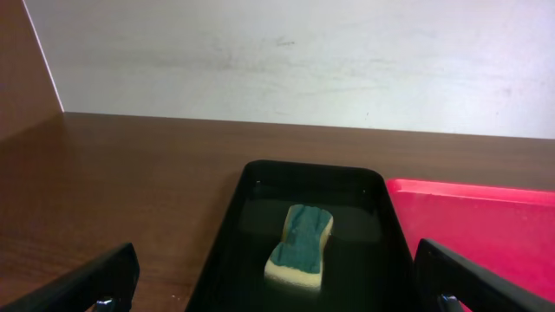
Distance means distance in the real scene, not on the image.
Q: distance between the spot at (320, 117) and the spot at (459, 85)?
29 cm.

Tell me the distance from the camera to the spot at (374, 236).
33 cm.

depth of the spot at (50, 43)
60 cm.

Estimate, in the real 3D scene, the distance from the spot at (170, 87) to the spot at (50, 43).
27 cm.

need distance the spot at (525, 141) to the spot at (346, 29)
45 cm.

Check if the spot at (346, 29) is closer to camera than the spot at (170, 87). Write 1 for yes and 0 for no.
1

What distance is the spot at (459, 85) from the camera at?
57 cm.

